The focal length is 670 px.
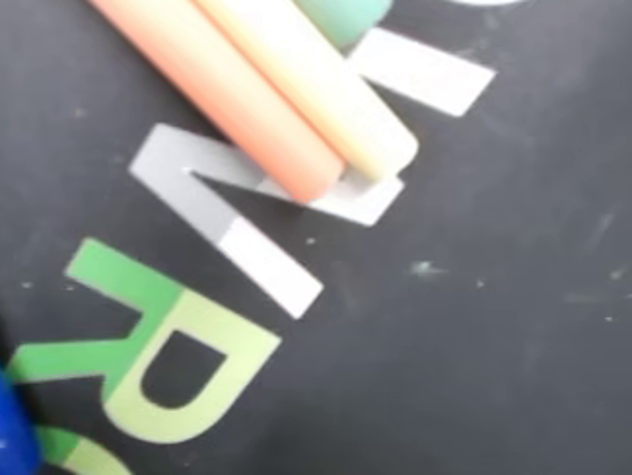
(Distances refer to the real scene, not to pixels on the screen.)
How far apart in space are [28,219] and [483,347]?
0.275 feet

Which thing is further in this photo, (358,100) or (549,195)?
(549,195)

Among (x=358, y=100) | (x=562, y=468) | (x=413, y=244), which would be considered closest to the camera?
(x=358, y=100)

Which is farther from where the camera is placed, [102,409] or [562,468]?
[562,468]

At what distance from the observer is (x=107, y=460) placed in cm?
12.6

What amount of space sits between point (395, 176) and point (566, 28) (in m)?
0.03

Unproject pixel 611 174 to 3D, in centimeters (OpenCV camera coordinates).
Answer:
(4.8, -1.0, 11.8)

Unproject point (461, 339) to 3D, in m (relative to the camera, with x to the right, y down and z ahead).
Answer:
(0.026, 0.019, 0.128)

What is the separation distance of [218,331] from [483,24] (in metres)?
0.07

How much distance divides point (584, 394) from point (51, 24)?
0.12 m

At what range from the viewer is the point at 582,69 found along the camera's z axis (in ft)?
0.36

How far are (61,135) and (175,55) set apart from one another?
24 millimetres

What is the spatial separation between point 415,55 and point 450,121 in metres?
0.01

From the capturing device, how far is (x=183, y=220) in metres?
0.11

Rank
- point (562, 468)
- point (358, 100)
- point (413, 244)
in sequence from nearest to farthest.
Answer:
point (358, 100), point (413, 244), point (562, 468)

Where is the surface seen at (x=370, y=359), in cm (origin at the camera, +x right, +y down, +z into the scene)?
(1.0, 2.2, 12.6)

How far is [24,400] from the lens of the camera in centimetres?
11.7

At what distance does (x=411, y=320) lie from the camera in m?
0.12

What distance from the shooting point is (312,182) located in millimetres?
99

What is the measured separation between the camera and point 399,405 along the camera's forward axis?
0.13 m

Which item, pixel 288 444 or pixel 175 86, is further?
pixel 288 444

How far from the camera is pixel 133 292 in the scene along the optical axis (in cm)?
11.1

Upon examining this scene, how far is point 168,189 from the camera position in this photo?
0.343 feet
